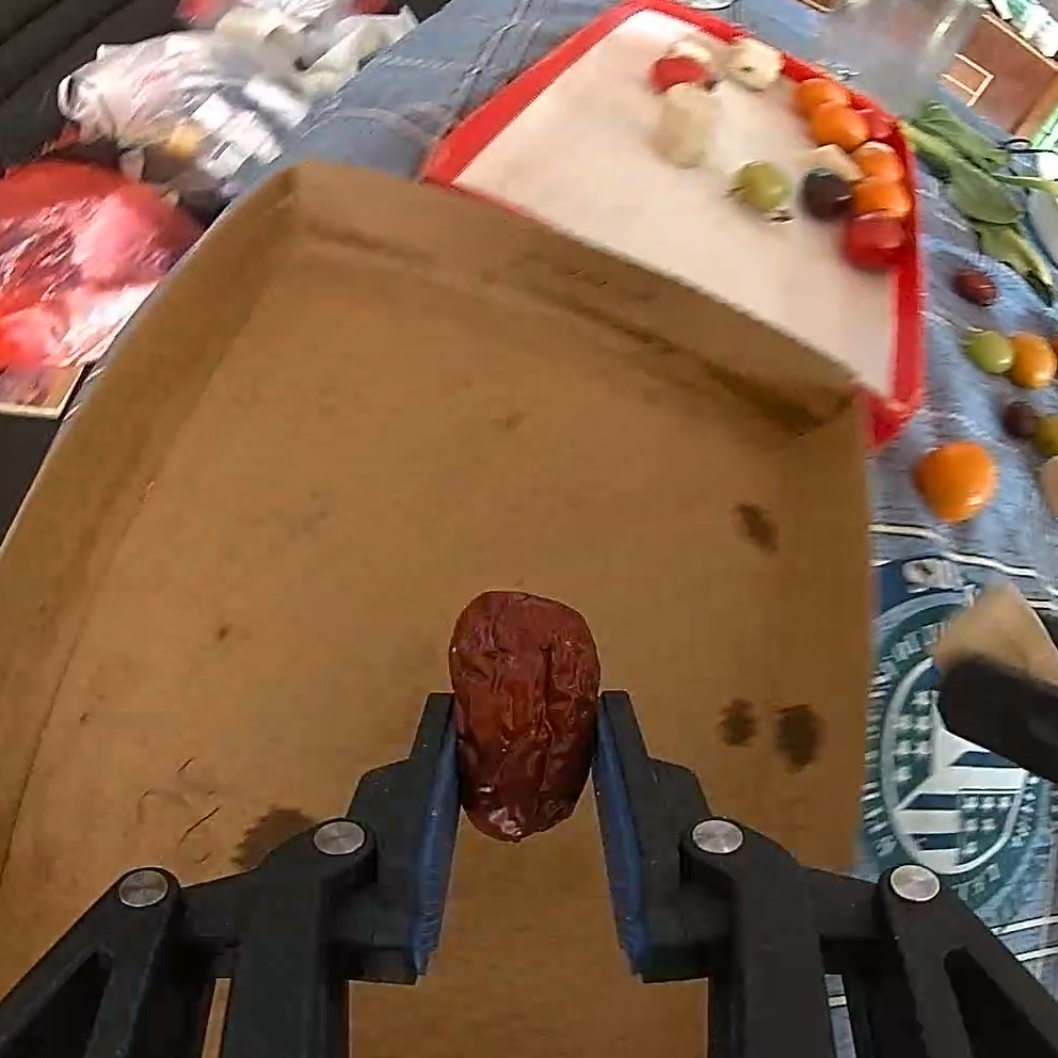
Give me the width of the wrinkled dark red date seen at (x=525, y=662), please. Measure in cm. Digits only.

2.4

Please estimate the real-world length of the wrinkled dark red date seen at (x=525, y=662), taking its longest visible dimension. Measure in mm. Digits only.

42

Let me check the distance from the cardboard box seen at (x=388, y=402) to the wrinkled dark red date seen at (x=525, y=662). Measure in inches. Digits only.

4.3

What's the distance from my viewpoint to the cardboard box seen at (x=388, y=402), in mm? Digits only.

188

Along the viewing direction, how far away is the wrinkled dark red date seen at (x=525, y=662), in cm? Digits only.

10.8

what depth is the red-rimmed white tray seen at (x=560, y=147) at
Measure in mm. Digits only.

262

